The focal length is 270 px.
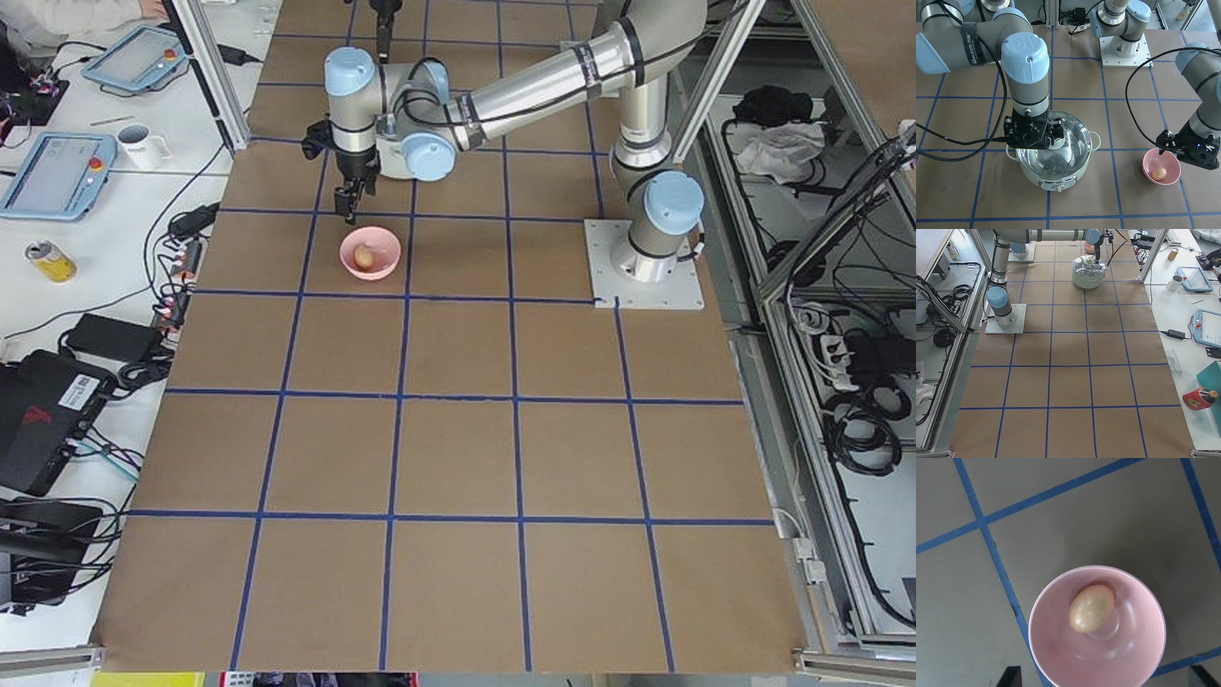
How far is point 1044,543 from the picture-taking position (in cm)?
31.9

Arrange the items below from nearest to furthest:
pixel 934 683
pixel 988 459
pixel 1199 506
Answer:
pixel 1199 506 → pixel 988 459 → pixel 934 683

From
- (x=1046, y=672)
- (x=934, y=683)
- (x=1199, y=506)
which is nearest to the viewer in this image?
(x=1046, y=672)

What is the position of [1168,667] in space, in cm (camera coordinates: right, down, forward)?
(11.8, 11.2, 31.3)

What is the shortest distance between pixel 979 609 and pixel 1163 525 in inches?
9.40

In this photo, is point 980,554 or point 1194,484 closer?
point 1194,484

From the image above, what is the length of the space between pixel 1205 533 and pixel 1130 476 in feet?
0.349

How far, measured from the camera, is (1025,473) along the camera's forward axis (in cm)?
31.4

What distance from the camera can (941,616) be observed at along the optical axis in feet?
1.123

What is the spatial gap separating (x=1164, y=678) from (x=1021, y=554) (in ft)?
0.734

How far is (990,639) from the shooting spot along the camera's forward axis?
0.337 meters

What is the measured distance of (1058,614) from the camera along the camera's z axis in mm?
301

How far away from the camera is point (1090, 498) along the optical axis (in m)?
0.308

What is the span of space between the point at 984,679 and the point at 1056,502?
0.771 ft

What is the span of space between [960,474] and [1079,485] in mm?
140

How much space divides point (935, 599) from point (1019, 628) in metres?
0.110

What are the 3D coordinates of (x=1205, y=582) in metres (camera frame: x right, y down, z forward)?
(0.155, 0.011, 0.299)

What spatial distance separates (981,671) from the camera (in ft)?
1.123

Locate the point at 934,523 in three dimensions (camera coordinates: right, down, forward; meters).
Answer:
(-0.161, -0.058, 0.333)

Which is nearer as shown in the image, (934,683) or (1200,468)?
(1200,468)

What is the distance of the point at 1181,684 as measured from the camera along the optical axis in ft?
1.025

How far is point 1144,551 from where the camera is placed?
0.305 metres
